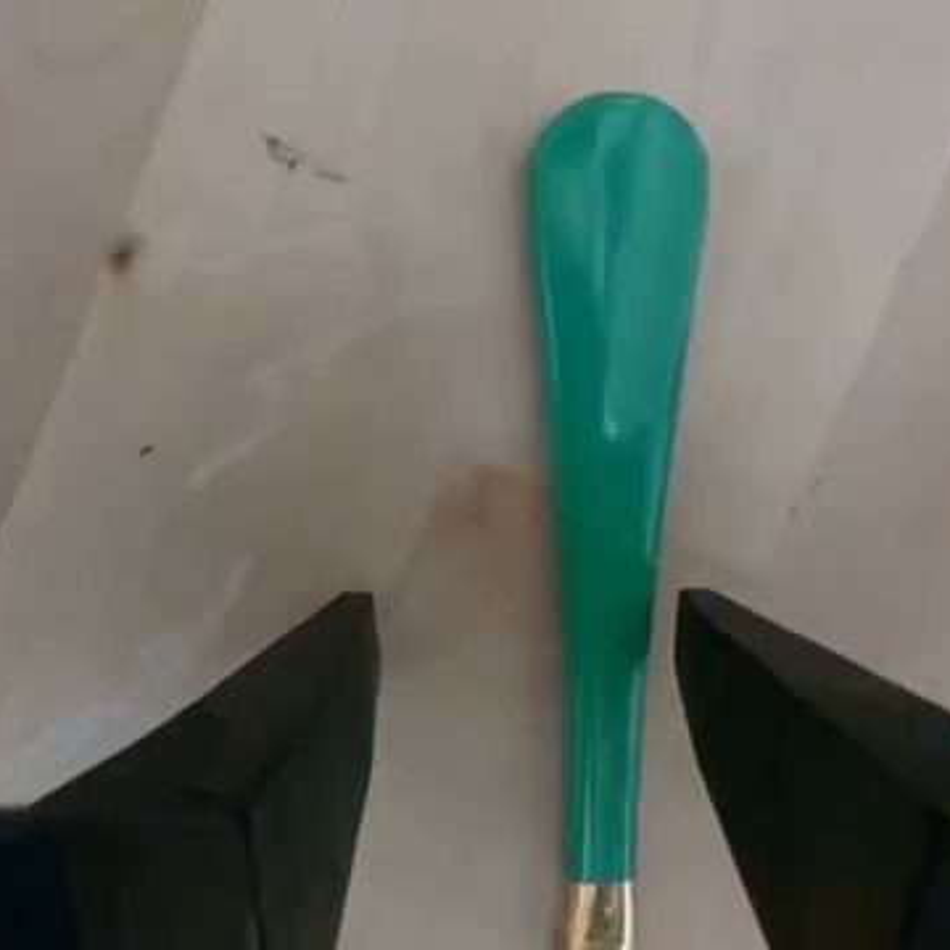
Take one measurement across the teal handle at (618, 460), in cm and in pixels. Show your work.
Real span ≈ 9.5 cm
Opposite edges: (618, 96), (618, 880)
Apparent span = 880 − 96 = 784 px
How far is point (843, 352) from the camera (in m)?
0.107
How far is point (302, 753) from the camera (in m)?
0.067
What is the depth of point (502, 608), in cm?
10.5
